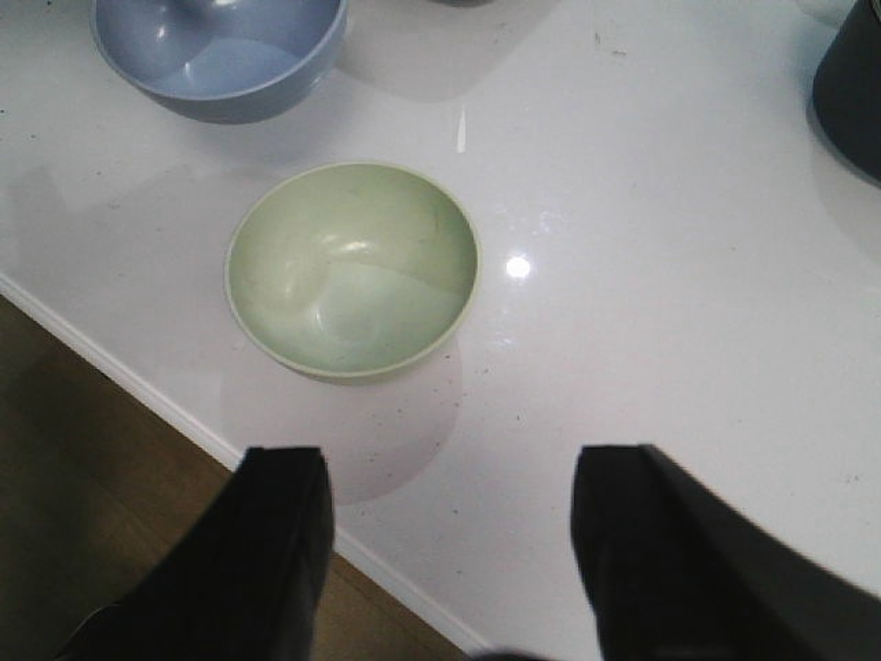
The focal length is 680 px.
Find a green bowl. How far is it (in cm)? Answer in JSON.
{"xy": [353, 260], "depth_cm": 39.9}
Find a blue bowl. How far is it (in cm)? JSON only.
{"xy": [218, 61], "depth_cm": 47.2}
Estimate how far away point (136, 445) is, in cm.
113.4
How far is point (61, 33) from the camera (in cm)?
51.8
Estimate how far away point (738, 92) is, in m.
0.492
